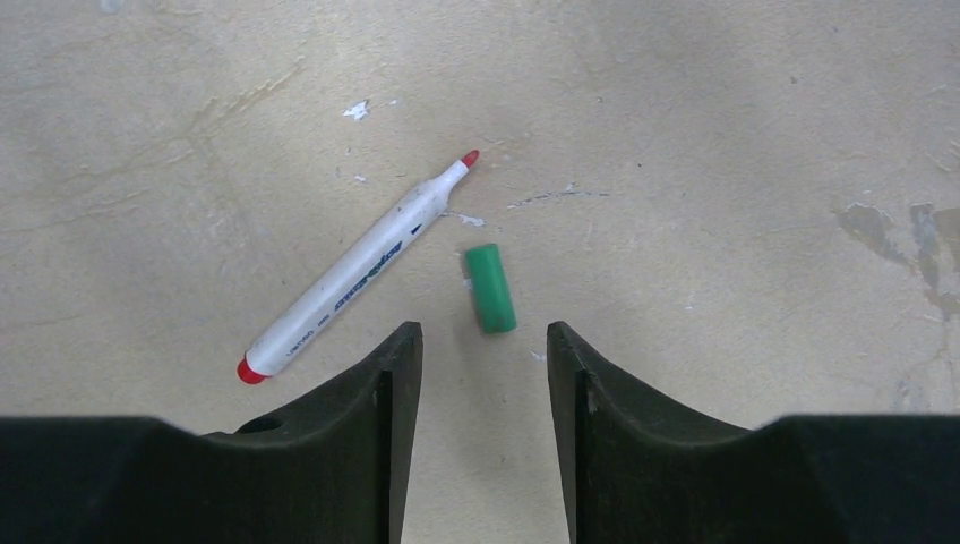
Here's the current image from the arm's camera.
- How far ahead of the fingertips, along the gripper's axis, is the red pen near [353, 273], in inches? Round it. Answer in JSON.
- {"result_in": 1}
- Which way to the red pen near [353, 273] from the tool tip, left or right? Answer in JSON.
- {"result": "left"}
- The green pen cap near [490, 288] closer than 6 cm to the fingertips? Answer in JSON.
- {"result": true}
